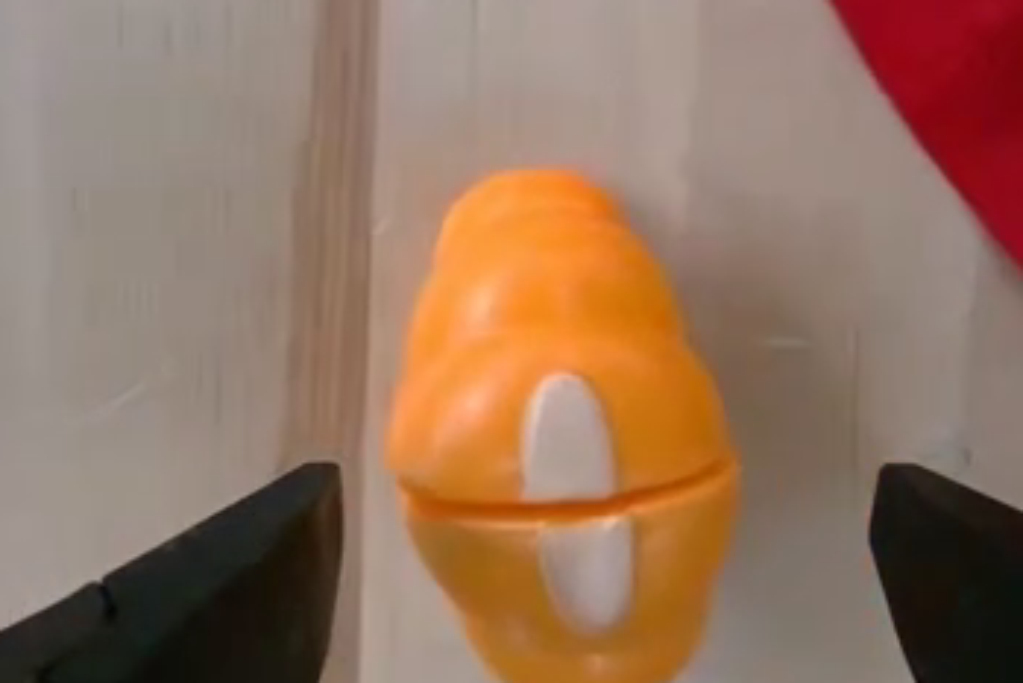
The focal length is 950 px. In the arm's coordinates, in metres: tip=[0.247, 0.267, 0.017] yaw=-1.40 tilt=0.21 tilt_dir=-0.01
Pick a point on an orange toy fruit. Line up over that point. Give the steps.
Orange toy fruit: pixel (558, 447)
Going straight down, the gripper lands at: (629, 514)
Gap right in the picture: about -0.008 m
Gap up in the picture: about 0.010 m
Picture right, in the arm's axes = (cos(yaw), sin(yaw)) = (cos(-1.40), sin(-1.40)) = (0.170, -0.985)
Picture up, in the arm's axes = (-sin(yaw), cos(yaw)) = (0.985, 0.170)
Move = gap right * picture right + gap up * picture up = -0.008 * (0.170, -0.985) + 0.010 * (0.985, 0.170) = (0.008, 0.010) m
New position = tip + move = (0.247, 0.267) + (0.008, 0.010) = (0.255, 0.277) m
Length of the move = sqrt(0.008^2 + 0.010^2) = 0.013 m
Already lined up (within 0.02 m)? 0.013 < 0.02, so yes
